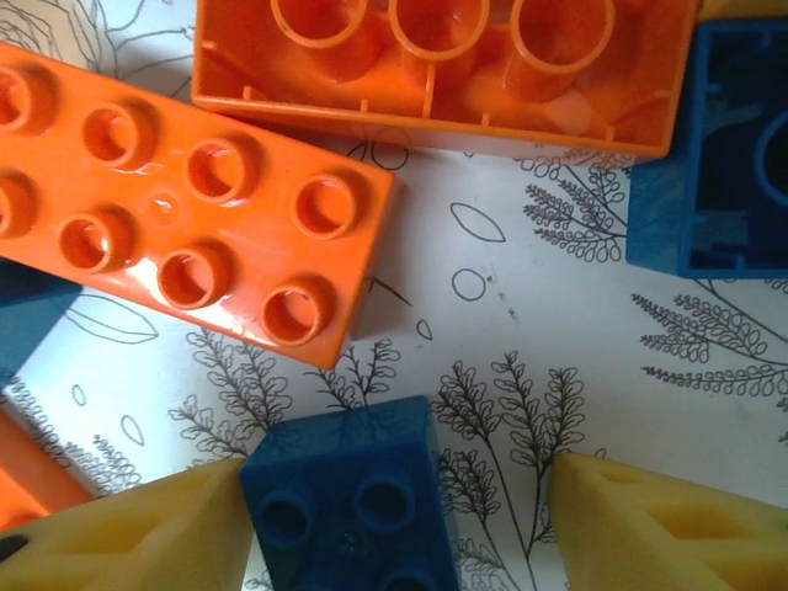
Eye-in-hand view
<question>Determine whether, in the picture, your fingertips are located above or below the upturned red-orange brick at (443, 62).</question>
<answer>below</answer>
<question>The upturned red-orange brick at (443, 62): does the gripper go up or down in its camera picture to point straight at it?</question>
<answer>up</answer>
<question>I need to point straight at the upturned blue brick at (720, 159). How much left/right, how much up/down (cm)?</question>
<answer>4.3 to the right; 6.1 up</answer>
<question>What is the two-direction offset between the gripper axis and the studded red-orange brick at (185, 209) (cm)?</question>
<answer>3.3 to the left; 5.3 up</answer>
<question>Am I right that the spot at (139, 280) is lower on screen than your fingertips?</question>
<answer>no</answer>
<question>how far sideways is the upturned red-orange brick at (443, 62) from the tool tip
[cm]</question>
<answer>0.5 to the right</answer>
